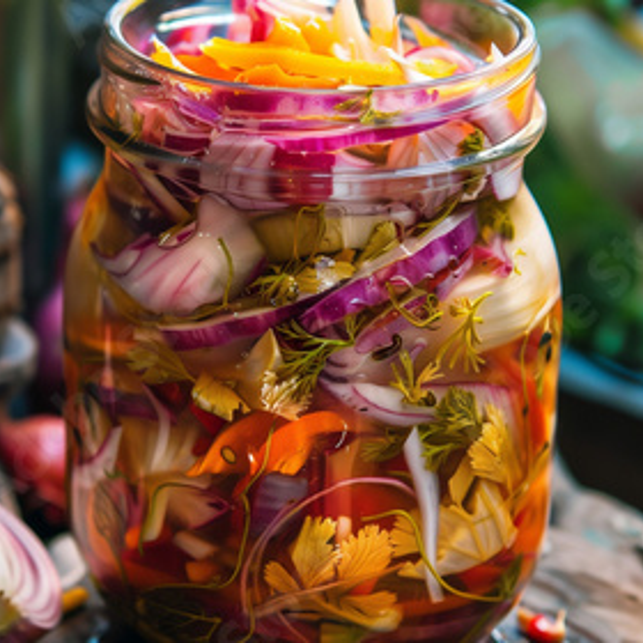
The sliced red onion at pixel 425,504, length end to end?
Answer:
0.033 m.
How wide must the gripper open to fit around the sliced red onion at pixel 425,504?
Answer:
0.004 m.
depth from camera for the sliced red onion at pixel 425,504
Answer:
0.384 m.
